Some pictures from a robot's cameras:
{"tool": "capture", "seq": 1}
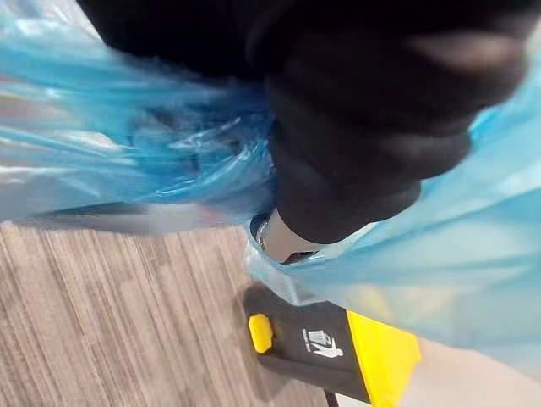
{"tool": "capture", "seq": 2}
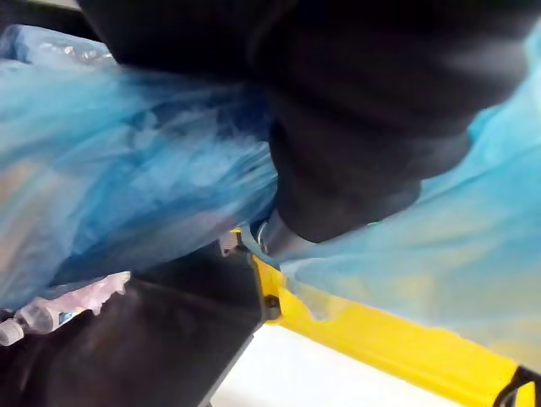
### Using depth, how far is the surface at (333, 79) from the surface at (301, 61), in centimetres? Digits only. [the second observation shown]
1.1

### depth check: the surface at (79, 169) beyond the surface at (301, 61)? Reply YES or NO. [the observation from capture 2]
YES.

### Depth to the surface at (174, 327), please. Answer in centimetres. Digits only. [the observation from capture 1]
72.8

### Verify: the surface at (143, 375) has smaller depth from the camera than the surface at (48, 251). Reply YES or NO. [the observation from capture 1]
NO.

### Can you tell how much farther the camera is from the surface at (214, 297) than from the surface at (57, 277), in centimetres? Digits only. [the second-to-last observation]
28.7

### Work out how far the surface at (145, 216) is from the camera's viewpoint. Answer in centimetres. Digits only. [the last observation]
11.5

